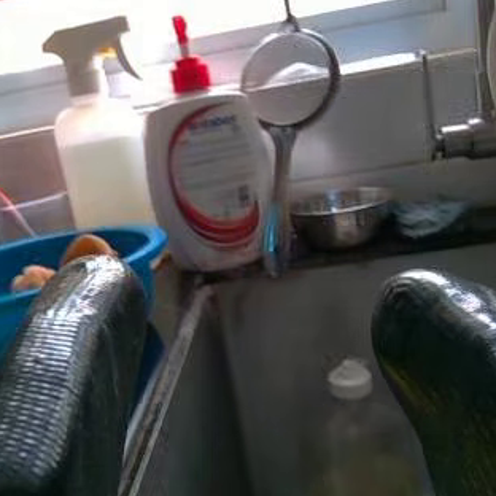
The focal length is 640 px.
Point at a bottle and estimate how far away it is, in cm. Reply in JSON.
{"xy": [207, 155], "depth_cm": 47.3}
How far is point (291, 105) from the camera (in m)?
0.50
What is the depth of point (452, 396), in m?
0.08
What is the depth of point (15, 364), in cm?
6.5
